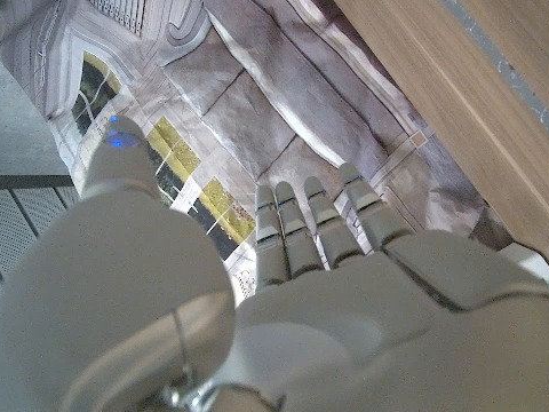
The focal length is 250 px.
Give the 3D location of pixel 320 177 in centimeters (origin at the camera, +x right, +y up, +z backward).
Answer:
(10.7, 5.8, -57.9)

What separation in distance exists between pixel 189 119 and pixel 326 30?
35.4 centimetres

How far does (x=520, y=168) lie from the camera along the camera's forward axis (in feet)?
0.979

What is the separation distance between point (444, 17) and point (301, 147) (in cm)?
36.1

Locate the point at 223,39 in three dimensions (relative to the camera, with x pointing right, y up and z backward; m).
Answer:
(-0.122, 0.371, -0.632)

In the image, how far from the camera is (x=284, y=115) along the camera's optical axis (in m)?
0.601

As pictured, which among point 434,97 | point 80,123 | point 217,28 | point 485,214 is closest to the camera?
point 434,97

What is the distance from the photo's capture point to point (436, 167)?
1.648ft

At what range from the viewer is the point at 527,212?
0.343 m

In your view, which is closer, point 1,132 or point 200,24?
point 200,24

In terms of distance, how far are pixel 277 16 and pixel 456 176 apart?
19.85 inches

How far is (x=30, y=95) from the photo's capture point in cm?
83.7

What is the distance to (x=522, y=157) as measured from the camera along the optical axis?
281mm

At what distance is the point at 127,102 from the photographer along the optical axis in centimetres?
69.0

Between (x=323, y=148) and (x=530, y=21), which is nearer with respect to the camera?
(x=530, y=21)

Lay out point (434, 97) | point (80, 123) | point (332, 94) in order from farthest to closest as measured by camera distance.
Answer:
point (80, 123) → point (332, 94) → point (434, 97)

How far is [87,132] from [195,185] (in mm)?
382

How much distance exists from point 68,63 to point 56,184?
1.039 m

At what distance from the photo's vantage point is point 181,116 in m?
0.623

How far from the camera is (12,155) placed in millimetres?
1288

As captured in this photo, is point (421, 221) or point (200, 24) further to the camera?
point (200, 24)

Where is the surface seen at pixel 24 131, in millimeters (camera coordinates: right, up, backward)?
(-1141, 314, -1220)

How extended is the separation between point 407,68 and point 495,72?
18.7 centimetres
